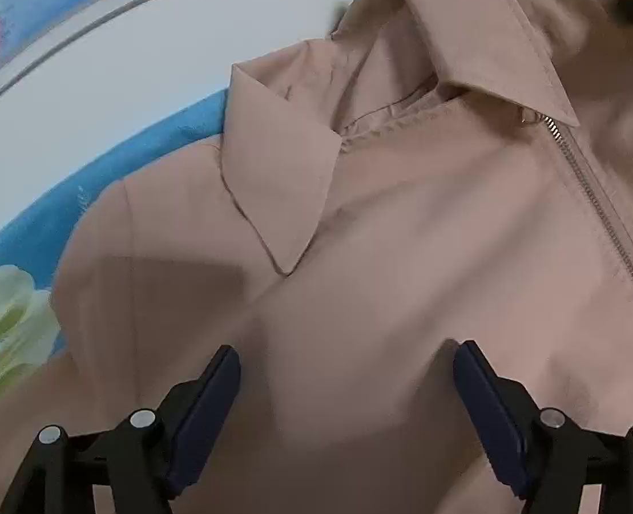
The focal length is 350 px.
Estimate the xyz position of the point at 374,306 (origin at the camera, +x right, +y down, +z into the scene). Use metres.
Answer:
(0.021, 0.018, 0.125)

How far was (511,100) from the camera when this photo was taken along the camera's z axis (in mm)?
133

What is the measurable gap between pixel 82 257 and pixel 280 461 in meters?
0.124

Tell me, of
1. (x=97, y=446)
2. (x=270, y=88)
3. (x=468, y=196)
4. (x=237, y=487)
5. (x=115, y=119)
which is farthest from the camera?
(x=115, y=119)

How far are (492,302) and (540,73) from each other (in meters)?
0.118

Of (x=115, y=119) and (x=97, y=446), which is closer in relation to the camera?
(x=97, y=446)

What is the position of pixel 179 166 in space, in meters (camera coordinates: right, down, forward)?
(-0.069, -0.045, 0.163)

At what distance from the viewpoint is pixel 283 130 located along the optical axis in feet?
0.531

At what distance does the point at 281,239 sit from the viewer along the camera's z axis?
146mm

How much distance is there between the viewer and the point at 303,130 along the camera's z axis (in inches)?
6.29

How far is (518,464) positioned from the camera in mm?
59

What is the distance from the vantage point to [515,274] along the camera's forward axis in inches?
4.77

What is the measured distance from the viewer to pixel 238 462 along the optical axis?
10.6 cm

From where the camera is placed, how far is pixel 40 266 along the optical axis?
0.214m

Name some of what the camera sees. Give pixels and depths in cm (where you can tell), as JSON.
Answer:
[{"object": "blue cloth", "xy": [75, 207], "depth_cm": 22.0}, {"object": "pink jacket", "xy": [429, 230]}]

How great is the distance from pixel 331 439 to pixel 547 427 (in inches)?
2.67

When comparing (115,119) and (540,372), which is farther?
(115,119)

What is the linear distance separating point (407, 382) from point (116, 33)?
10.47 inches
